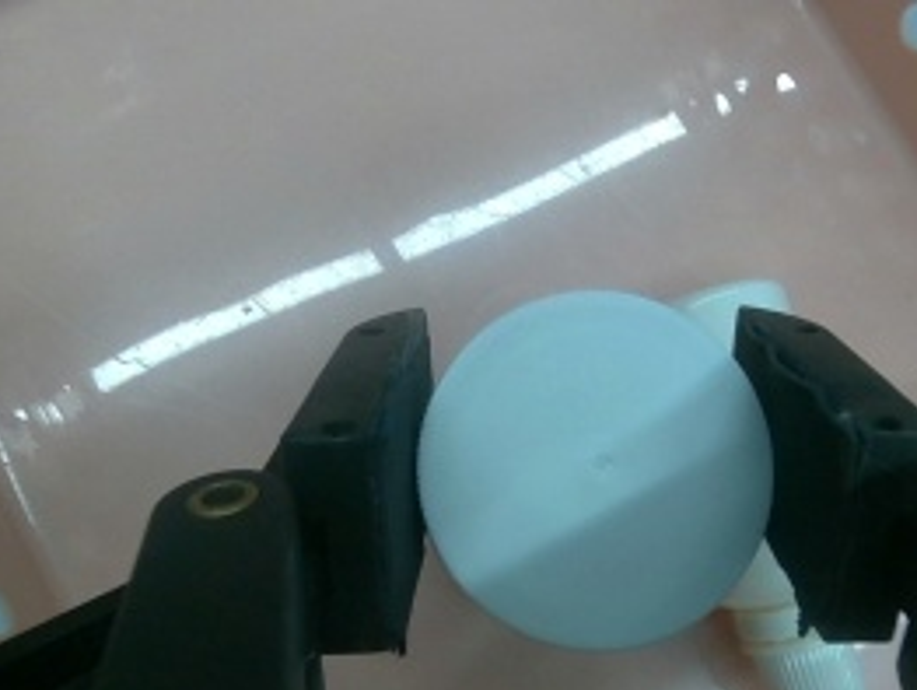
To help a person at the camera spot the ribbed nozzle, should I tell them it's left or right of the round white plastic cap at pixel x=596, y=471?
right
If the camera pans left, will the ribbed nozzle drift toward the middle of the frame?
no
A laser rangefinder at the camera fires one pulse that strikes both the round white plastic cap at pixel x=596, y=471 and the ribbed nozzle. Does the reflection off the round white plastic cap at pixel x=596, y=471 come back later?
no
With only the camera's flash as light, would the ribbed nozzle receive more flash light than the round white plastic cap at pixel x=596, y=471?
no
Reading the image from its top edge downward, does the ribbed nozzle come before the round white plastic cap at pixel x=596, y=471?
no
